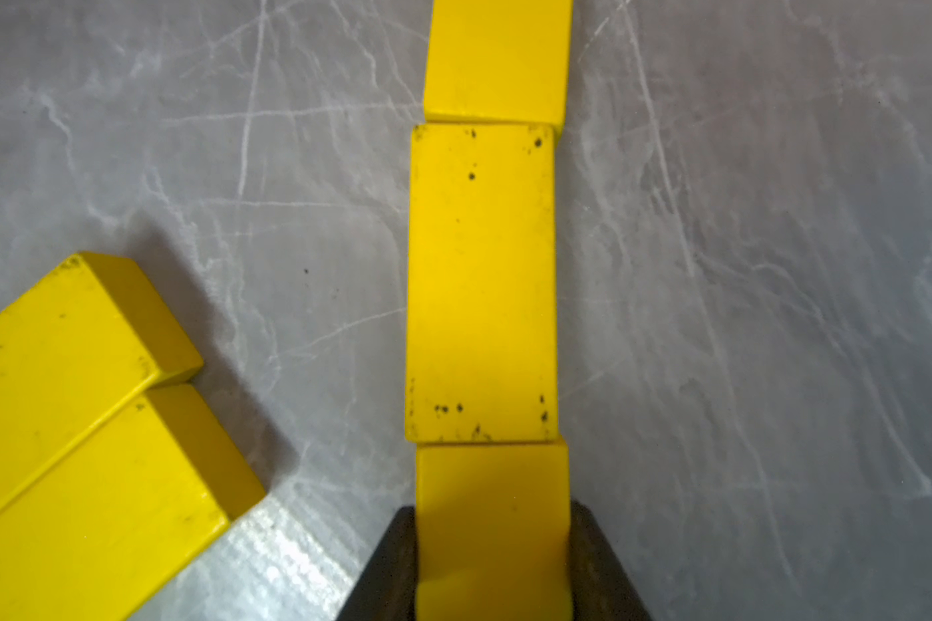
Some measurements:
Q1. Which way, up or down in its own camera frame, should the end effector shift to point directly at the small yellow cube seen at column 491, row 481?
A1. up

